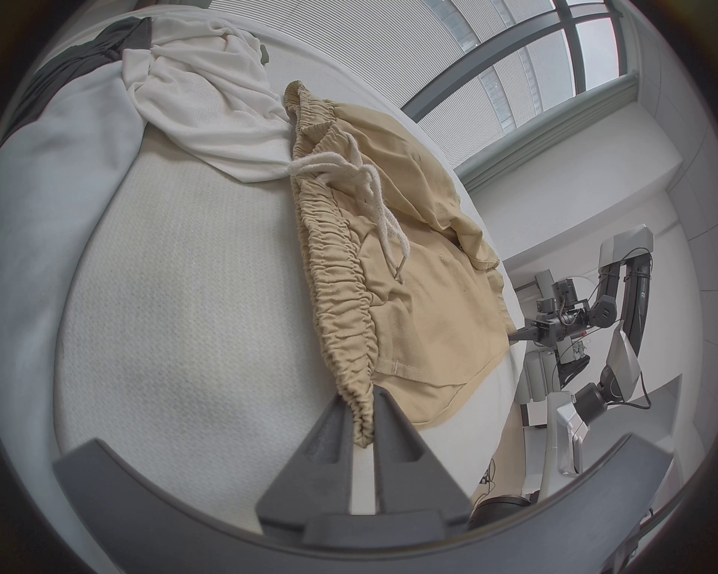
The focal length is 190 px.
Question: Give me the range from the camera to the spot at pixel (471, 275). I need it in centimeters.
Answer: The camera is 27.7 cm from the spot at pixel (471, 275).

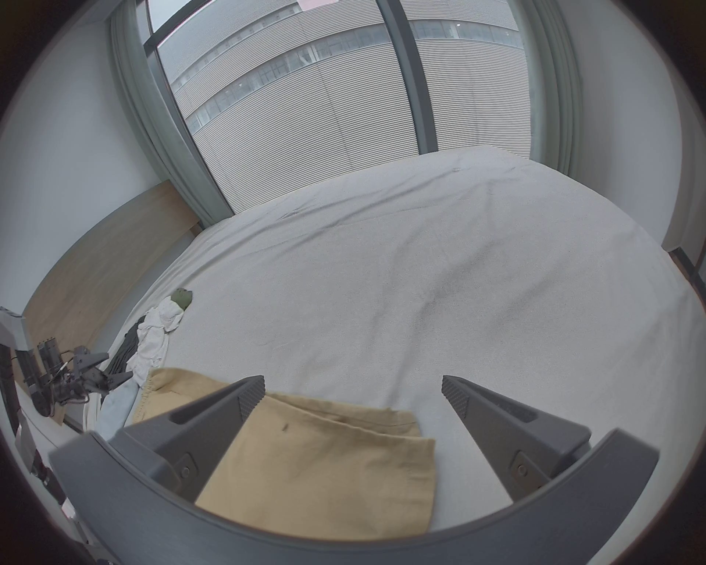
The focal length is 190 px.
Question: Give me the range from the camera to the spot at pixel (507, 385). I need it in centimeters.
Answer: The camera is 13.2 cm from the spot at pixel (507, 385).

